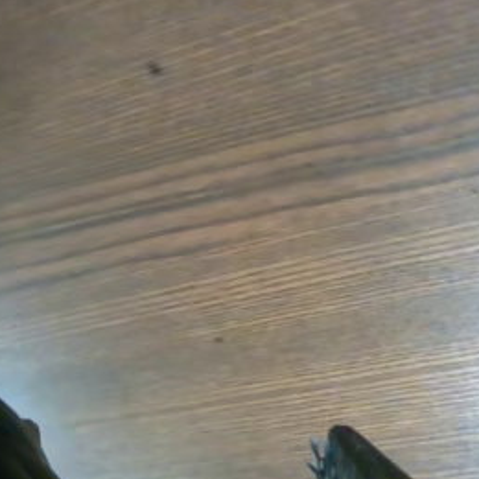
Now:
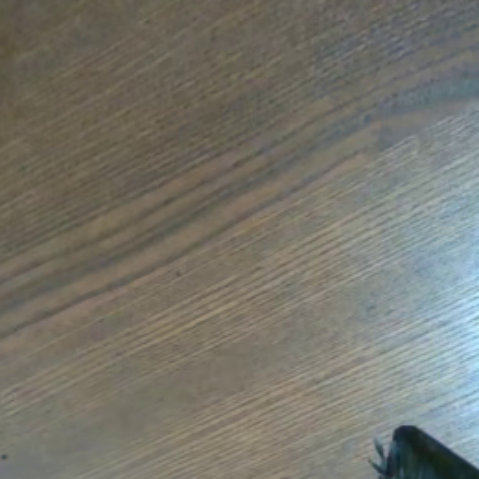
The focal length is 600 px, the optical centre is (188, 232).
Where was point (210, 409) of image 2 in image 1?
[460, 345]
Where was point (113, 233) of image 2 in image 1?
[417, 129]
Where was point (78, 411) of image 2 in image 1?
[313, 312]
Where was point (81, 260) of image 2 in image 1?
[372, 152]
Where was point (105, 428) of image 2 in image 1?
[337, 336]
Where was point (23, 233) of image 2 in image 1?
[316, 108]
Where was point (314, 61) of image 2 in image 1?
out of view
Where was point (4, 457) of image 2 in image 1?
[220, 339]
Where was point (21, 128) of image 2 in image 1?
out of view
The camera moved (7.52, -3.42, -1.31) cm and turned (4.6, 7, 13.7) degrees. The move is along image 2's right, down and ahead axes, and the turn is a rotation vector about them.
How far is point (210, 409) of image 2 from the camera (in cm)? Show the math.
Same point in image 1: (460, 345)
Lens distortion: small
Corrected for the turn = (460, 345) rotated by (-4.6, -7, -13.7) degrees = (403, 331)
Disparity in x = 403 − 210 = 193 px
Pixels from centre = 403 − 188 = 215 px
Depth = (focal length × move right − pixels from centre × move ahead) / disparity = (600 × 7.52 − 215 × (-1.31)) / 193 = (4512 − (-281.65)) / 193 = 4793.65 / 193 = 24.8 cm
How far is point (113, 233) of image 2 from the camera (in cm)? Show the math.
Same point in image 1: (417, 129)
Lens distortion: small
Corrected for the turn = (417, 129) rotated by (-4.6, -7, -13.7) degrees = (311, 140)
Disparity in x = 311 − 113 = 198 px
Pixels from centre = 311 − 188 = 123 px
Depth = (focal length × move right − pixels from centre × move ahead) / disparity = (600 × 7.52 − 123 × (-1.31)) / 198 = (4512 − (-161.13)) / 198 = 4673.13 / 198 = 23.6 cm
